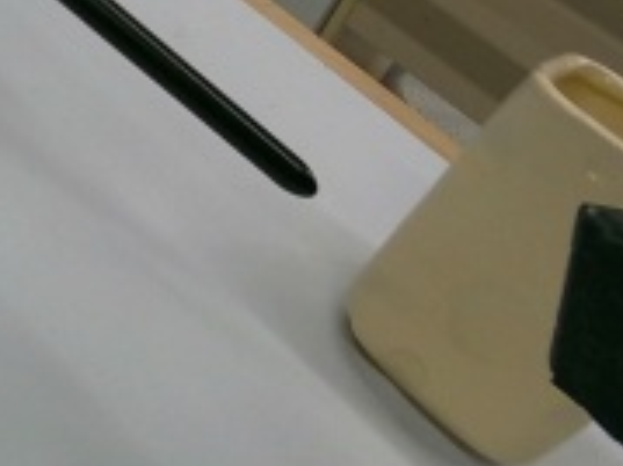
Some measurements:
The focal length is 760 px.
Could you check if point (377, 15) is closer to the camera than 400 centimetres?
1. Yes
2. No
1. Yes
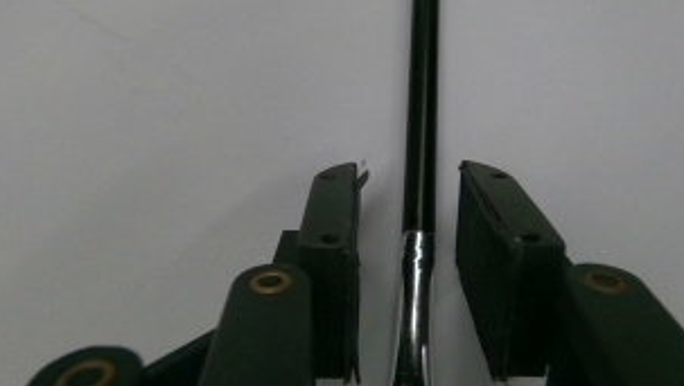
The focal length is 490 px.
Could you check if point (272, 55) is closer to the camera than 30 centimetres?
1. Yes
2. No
1. Yes
